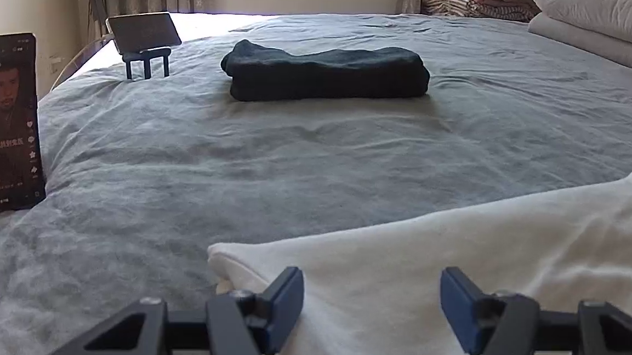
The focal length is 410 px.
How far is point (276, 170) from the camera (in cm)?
35.0
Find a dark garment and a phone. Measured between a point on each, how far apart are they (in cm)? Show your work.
Dark garment: at (265, 73), depth ≈ 50.0 cm
Phone: at (149, 31), depth ≈ 62.9 cm
Gap in the image plane ≈ 29.5 cm
Depth gap = 62.9 - 50.0 = 12.9 cm
Straight-line distance = √(gap in the image plane² + depth gap²) = √(29.5² + 12.9²) = 32.2 cm
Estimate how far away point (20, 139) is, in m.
0.266
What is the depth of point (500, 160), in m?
0.392
